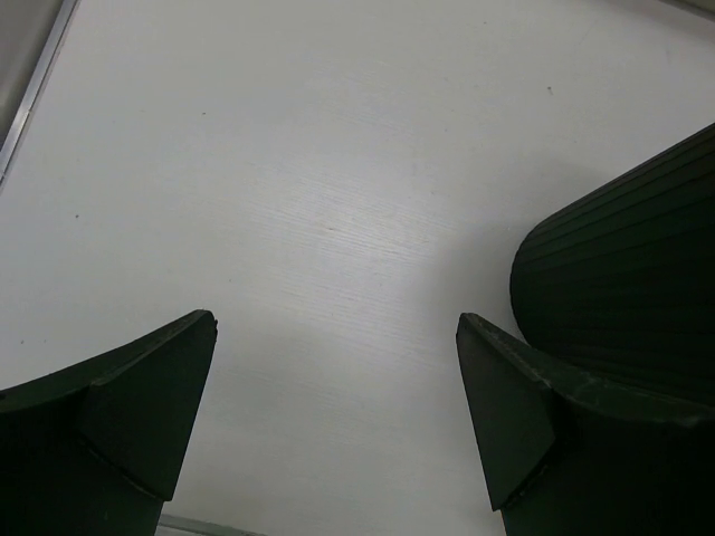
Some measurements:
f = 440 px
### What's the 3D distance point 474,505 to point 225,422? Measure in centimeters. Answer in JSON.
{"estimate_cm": 25.6}

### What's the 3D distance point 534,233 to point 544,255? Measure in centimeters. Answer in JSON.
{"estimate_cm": 5.3}

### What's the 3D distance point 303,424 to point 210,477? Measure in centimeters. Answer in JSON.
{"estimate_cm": 9.5}

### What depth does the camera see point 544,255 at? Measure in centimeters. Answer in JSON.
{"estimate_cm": 40.0}

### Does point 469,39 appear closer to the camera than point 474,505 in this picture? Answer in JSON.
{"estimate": false}

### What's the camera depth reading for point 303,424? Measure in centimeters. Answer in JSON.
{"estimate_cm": 41.7}

